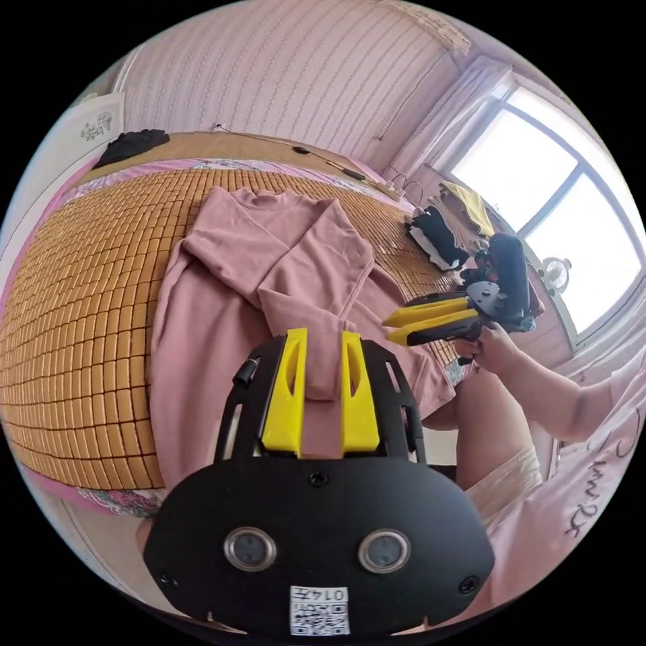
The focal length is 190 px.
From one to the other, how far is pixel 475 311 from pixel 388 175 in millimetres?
2316

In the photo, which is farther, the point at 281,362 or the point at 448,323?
the point at 448,323

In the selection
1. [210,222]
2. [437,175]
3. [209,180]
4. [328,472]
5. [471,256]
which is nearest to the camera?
[328,472]

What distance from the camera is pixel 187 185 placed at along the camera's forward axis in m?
0.407

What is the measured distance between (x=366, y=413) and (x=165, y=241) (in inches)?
18.41

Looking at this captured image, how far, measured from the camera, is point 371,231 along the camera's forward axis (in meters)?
0.640

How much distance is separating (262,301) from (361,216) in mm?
648

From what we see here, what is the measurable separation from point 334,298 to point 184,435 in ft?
0.974

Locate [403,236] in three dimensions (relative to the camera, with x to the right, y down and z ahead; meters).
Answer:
(0.347, -0.418, 0.758)

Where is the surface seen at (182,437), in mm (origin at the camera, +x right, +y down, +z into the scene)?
(-168, 126, 161)

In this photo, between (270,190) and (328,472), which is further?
(270,190)

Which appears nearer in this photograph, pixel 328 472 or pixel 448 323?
pixel 328 472

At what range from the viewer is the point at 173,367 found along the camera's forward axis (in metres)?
0.194

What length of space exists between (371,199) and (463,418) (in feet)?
3.472

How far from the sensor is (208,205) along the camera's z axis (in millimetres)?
329

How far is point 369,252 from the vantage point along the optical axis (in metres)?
0.425

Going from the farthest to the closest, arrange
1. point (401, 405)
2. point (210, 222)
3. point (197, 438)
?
point (210, 222) > point (197, 438) > point (401, 405)

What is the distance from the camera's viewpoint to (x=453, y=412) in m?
0.437

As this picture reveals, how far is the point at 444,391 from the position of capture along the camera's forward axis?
0.373 m

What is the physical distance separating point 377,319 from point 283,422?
0.302 metres

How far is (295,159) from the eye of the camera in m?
0.844

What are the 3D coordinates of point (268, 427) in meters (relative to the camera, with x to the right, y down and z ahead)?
(-0.022, 0.037, 0.065)

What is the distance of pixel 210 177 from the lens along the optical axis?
18.47 inches
